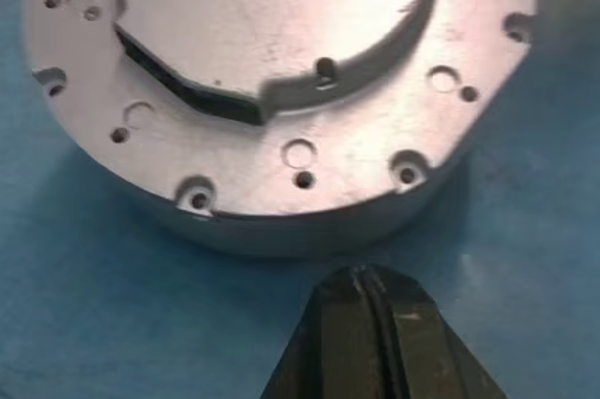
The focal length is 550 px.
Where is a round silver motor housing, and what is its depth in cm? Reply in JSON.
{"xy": [281, 66], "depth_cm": 8.9}
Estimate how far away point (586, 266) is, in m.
0.108
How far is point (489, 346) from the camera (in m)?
0.098
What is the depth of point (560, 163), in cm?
12.7
